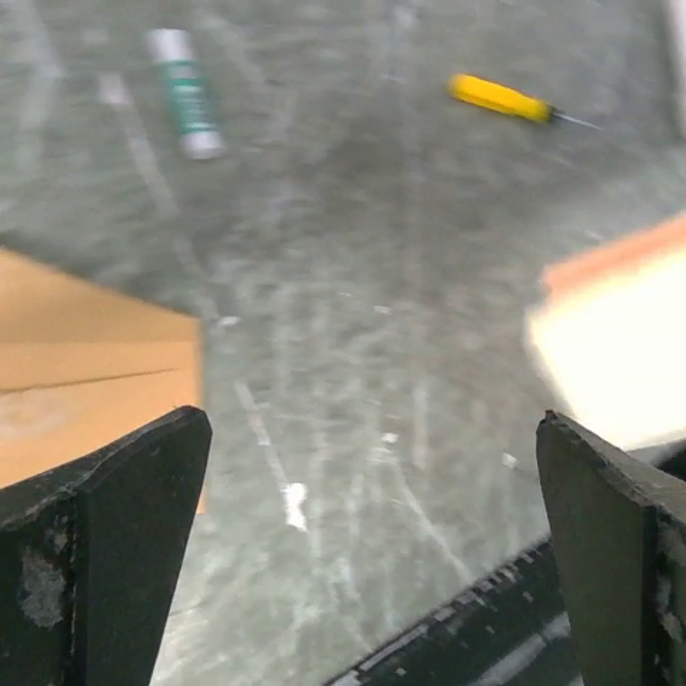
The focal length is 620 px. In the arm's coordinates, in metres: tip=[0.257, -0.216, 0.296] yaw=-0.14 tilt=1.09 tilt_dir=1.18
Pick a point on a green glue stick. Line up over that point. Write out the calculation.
Green glue stick: pixel (172, 49)
Going straight down, the gripper lands at: (196, 428)
Error right in the picture ≈ -0.034 m
Error up in the picture ≈ 0.243 m
Picture right, in the arm's axes = (cos(yaw), sin(yaw)) = (cos(-0.14), sin(-0.14)) = (0.990, -0.140)
Picture up, in the arm's axes = (-sin(yaw), cos(yaw)) = (0.140, 0.990)
Move = error right × picture right + error up × picture up = -0.034 × (0.990, -0.140) + 0.243 × (0.140, 0.990) = (0.000, 0.245) m
New position = tip + move = (0.257, -0.216) + (0.000, 0.245) = (0.257, 0.029) m
Length of the move = √(0.000² + 0.245²) = 0.245 m
Lined up before moving (within 0.02 m)? 0.245 ≥ 0.02, so no
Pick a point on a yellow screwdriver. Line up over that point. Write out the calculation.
Yellow screwdriver: pixel (470, 89)
Going straight down, the gripper lands at: (196, 428)
Error right in the picture ≈ 0.192 m
Error up in the picture ≈ 0.274 m
Picture right, in the arm's axes = (cos(yaw), sin(yaw)) = (cos(-0.14), sin(-0.14)) = (0.990, -0.140)
Picture up, in the arm's axes = (-sin(yaw), cos(yaw)) = (0.140, 0.990)
Move = error right × picture right + error up × picture up = 0.192 × (0.990, -0.140) + 0.274 × (0.140, 0.990) = (0.228, 0.244) m
New position = tip + move = (0.257, -0.216) + (0.228, 0.244) = (0.485, 0.028) m
Length of the move = √(0.228² + 0.244²) = 0.334 m
Lined up before moving (within 0.02 m)? 0.334 ≥ 0.02, so no
